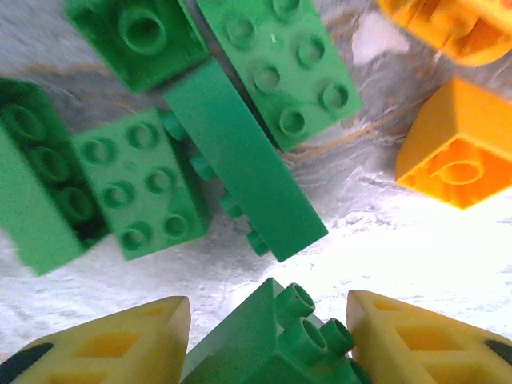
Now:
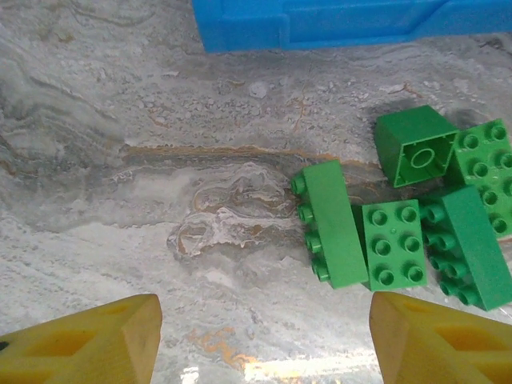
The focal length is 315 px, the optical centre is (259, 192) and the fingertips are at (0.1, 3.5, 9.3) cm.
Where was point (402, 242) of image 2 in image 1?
[150, 180]
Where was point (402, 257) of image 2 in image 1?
[153, 204]
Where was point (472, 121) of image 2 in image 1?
out of view
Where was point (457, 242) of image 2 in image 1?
[212, 167]
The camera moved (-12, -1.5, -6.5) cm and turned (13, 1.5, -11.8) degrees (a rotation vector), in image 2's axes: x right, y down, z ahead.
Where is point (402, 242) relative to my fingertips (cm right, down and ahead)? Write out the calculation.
In image 1: (150, 180)
Lens distortion: small
Corrected for the turn = (150, 180) rotated by (-13, -1.5, 11.8) degrees = (137, 228)
Parallax in x = 137 - 402 = -265 px
Pixels from centre = 137 - 259 = -122 px
Depth = (focal length × move right - pixels from centre × move ahead) / parallax = (315 × (-12) - (-122) × (-6.5)) / (-265) = (-3780 - 793) / (-265) = -4573 / (-265) = 17.3 cm
Right of the camera = (x - centre x) × depth / focal length = (402 - 259) × 17.3 / 315 = 7.9 cm
Down from the camera = (y - centre y) × depth / focal length = (242 - 192) × 17.3 / 315 = 2.7 cm
Offset = (right, down, depth) - fingertips = (7.9, 2.7, 17.3) - (0.1, 3.5, 9.3) = (7.8, -0.8, 8.0) cm
Would closing now pinch that exact spot? no
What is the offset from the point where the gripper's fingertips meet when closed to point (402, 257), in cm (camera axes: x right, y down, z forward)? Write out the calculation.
In image 1: (153, 204)
Lens distortion: small
Corrected for the turn = (153, 204) rotated by (-13, -1.5, 11.8) degrees = (133, 253)
Parallax in x = 133 - 402 = -269 px
Pixels from centre = 133 - 259 = -126 px
Depth = (focal length × move right - pixels from centre × move ahead) / parallax = (315 × (-12) - (-126) × (-6.5)) / (-269) = (-3780 - 819) / (-269) = -4599 / (-269) = 17.1 cm
Right of the camera = (x - centre x) × depth / focal length = (402 - 259) × 17.1 / 315 = 7.8 cm
Down from the camera = (y - centre y) × depth / focal length = (257 - 192) × 17.1 / 315 = 3.5 cm
Offset = (right, down, depth) - fingertips = (7.8, 3.5, 17.1) - (0.1, 3.5, 9.3) = (7.7, 0.0, 7.8) cm
Would closing now pinch that exact spot? no
